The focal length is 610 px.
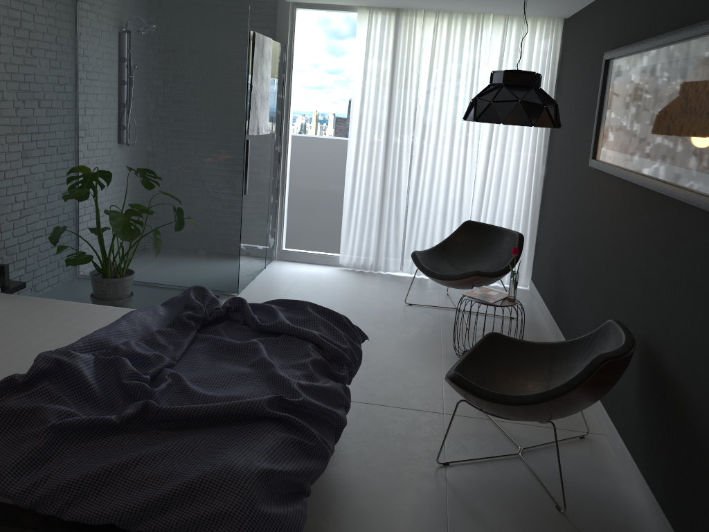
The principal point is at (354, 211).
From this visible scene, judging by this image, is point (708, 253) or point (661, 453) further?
point (661, 453)

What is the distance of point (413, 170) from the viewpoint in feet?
19.0

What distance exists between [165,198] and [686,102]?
3778 millimetres

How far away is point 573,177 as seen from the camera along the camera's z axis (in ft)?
14.9

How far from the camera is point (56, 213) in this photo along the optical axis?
4782 millimetres

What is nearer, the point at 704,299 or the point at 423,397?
the point at 704,299

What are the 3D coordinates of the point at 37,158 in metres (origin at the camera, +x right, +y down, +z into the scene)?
(-2.33, -0.39, 4.48)

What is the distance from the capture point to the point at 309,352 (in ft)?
8.46

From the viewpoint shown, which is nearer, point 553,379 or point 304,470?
point 304,470

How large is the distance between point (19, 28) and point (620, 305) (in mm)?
4178

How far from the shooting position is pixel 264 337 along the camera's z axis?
110 inches

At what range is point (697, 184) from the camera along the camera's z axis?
2.44 m

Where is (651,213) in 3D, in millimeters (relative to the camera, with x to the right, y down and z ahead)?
(1419, 8, 2926)

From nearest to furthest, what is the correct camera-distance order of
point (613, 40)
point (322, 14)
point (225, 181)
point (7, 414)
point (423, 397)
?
point (7, 414) < point (423, 397) < point (613, 40) < point (225, 181) < point (322, 14)

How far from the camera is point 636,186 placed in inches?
124

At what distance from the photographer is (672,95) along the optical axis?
278 cm

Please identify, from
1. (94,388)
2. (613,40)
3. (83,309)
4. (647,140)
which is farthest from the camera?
(613,40)

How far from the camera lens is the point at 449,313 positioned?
16.3 feet

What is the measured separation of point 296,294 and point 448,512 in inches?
112

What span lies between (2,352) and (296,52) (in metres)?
3.96

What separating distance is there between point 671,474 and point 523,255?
11.2 ft

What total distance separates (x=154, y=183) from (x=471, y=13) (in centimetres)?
314

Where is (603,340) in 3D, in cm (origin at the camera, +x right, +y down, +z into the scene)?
(121, 63, 298)
